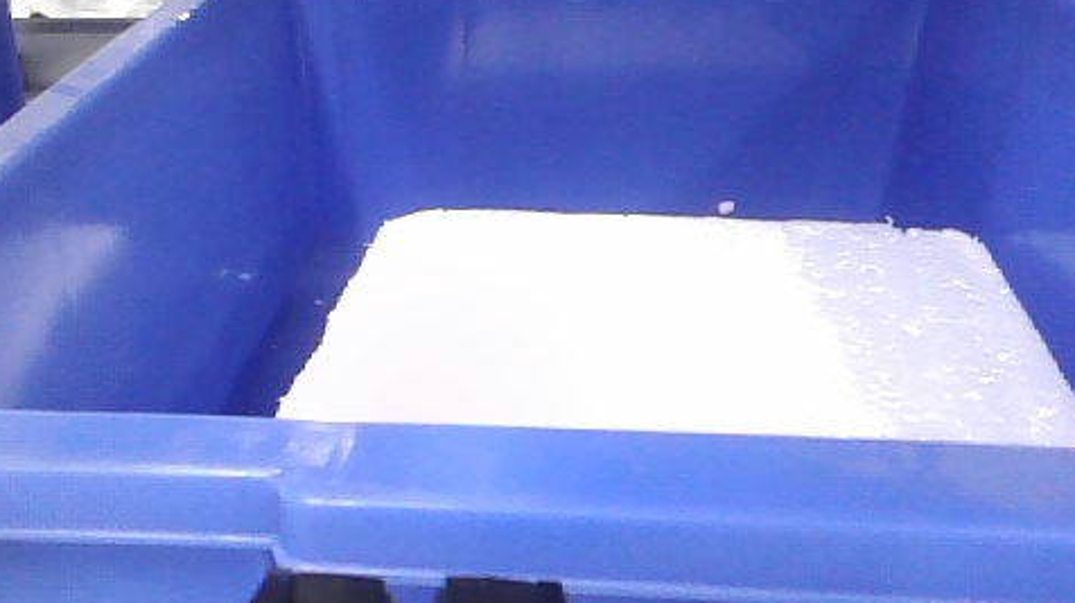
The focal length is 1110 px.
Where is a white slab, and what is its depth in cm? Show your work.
Position in the image: (701, 321)
Opposite edges: (329, 311), (1043, 338)
Size in the image = sqrt((1043 - 329)**2 + (338 - 311)**2) = 715 px
Physical size ~ 27.2 cm
Distance = focal length * physical size / size in the image = 1110 * 27.2 / 715 = 42.2 cm
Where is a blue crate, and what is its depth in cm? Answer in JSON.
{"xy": [357, 479], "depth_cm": 15.4}
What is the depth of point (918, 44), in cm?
54.8
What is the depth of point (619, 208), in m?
0.581
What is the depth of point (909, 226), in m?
0.578
